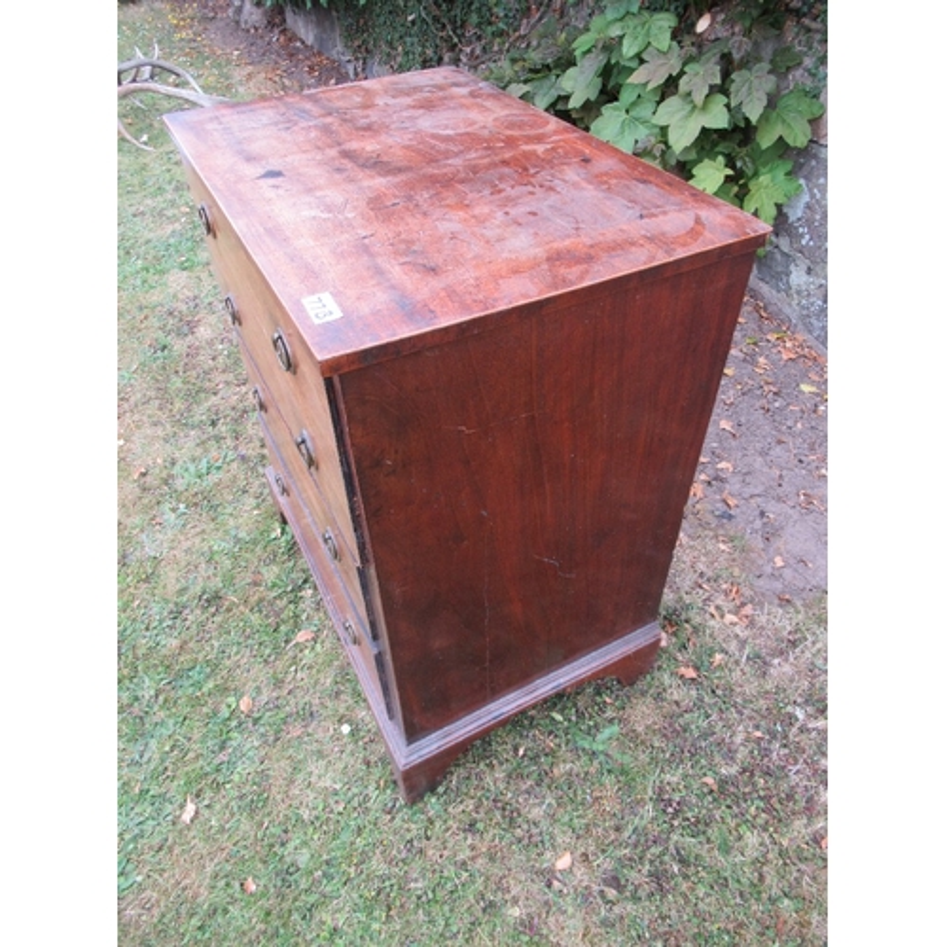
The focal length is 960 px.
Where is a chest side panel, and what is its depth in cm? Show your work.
Location: (533, 483)
Endpoints: (396, 684), (745, 256)
Size in the image = sqrt((745 - 396)^2 + (684 - 256)^2) = 552 px
Physical size ≈ 66.2 cm
Depth = focal length * physical size / size in the image = 960 * 66.2 / 552 = 115.1 cm
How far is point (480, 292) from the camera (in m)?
0.971
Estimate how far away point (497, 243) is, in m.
1.039
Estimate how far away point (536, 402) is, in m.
1.066
